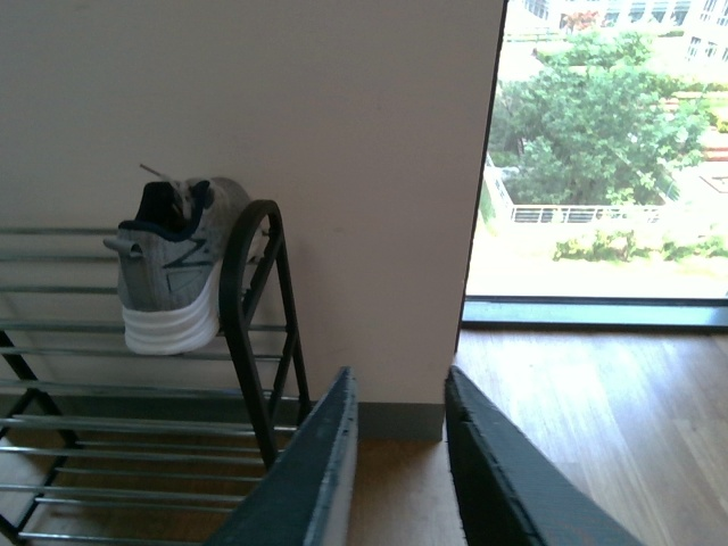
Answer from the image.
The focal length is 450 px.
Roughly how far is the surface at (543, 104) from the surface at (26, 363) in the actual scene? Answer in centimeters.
~103.6cm.
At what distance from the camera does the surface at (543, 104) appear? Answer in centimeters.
~87.6cm.
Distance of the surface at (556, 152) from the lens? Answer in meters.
~0.941m.
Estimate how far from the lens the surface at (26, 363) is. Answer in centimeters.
~74.4cm.
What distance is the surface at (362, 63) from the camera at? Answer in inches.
~18.3in.
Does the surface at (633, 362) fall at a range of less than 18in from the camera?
No.
